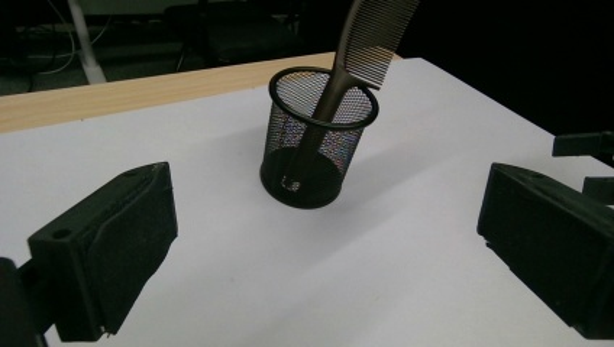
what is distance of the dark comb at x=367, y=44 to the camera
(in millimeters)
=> ~270 millimeters.
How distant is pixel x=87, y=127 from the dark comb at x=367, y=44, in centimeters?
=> ~28.2 centimeters.
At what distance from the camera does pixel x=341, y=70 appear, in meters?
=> ~0.272 meters.
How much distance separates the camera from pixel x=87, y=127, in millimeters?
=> ~312 millimeters.
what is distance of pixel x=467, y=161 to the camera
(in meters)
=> ~0.406 meters.
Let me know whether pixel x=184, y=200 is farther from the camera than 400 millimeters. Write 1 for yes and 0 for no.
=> 0
